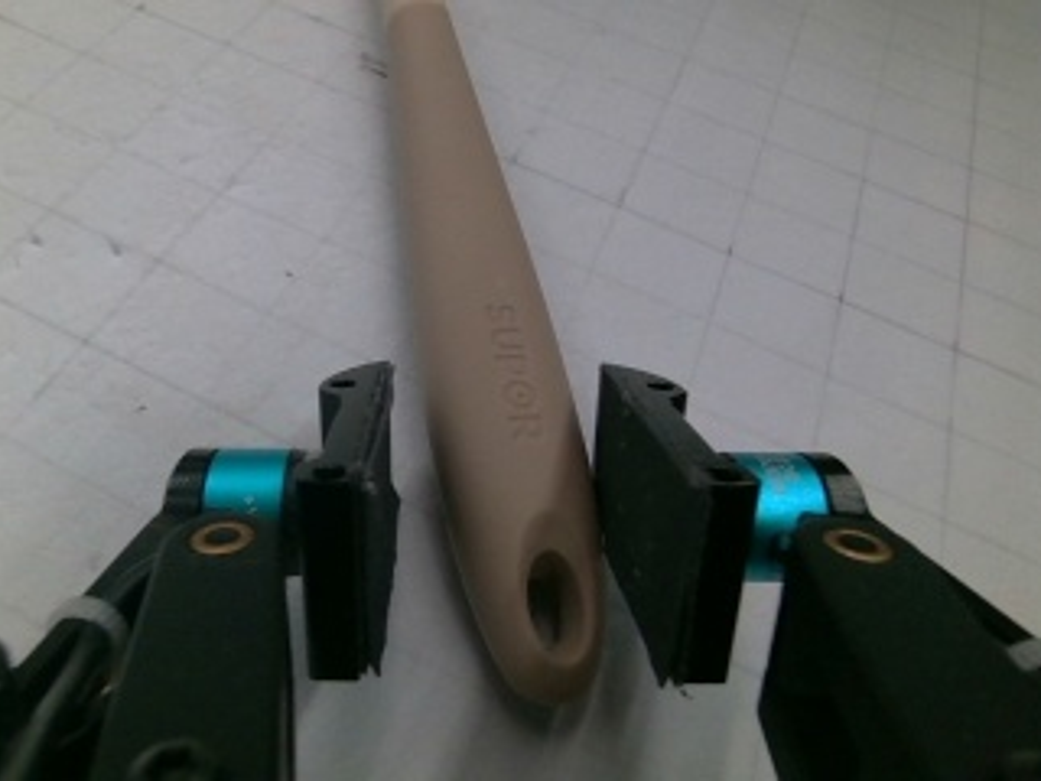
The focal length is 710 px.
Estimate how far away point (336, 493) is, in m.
0.067
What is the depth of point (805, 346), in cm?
13.4
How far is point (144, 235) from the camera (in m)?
0.130
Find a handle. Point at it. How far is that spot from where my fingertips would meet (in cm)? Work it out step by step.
Where the fingertips would meet: pixel (486, 437), depth ≈ 11.4 cm
Handle: pixel (460, 245), depth ≈ 10.1 cm
Forward = object depth - fingertip depth = 10.1 - 11.4 = -1.3 cm
Right of the fingertips ≈ -0.5 cm
Down from the fingertips ≈ -2.8 cm
Total distance = √(forward² + right² + down²) = √((-1.3)² + (-0.5)² + (-2.8)²) = 3.1 cm
